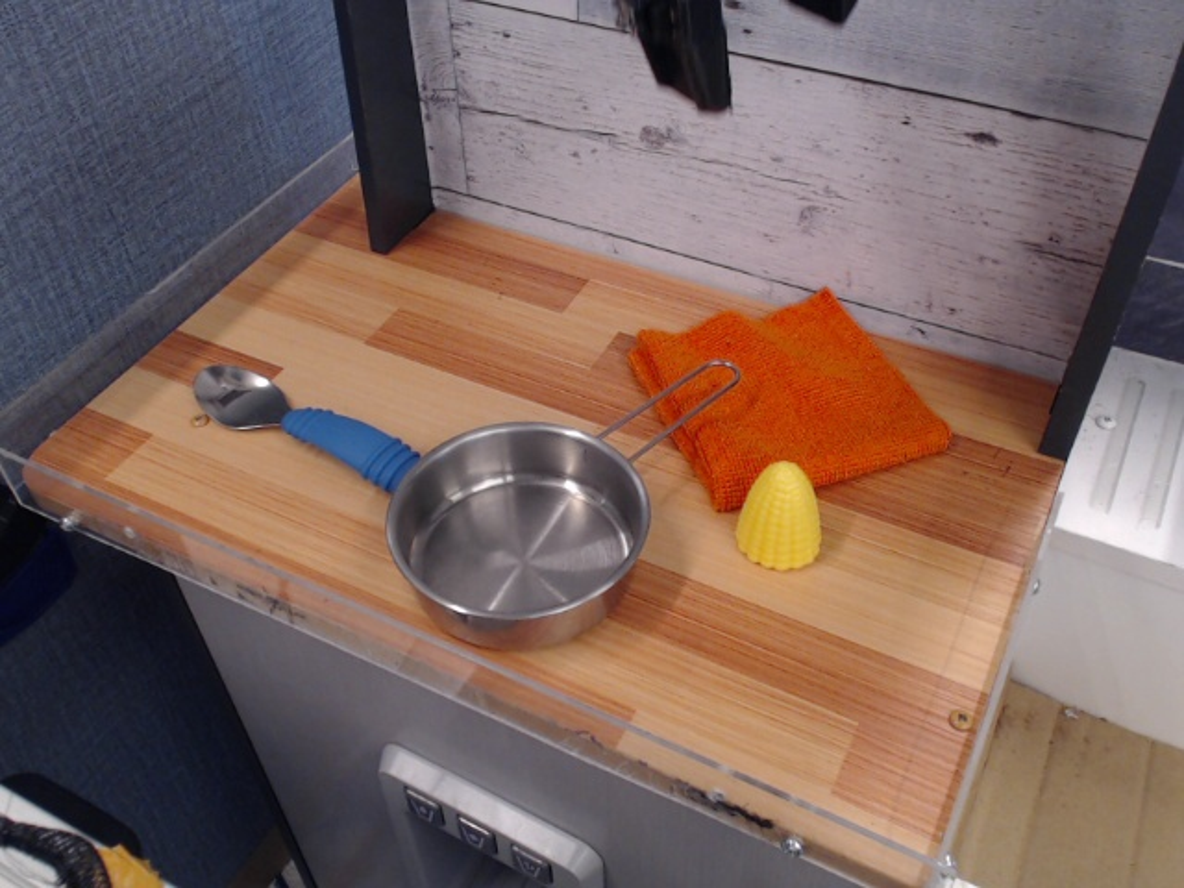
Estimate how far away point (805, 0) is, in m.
0.384
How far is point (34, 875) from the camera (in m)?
0.255
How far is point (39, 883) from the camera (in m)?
0.254
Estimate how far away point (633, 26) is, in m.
0.331
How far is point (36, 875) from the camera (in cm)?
25.5
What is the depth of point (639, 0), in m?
0.326
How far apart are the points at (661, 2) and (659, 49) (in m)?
0.031
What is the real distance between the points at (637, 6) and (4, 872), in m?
0.276
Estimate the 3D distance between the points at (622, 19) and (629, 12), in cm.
0.6
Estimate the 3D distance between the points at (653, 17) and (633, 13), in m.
0.007
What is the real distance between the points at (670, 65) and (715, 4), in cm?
3.8
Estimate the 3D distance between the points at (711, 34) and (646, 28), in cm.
2.0
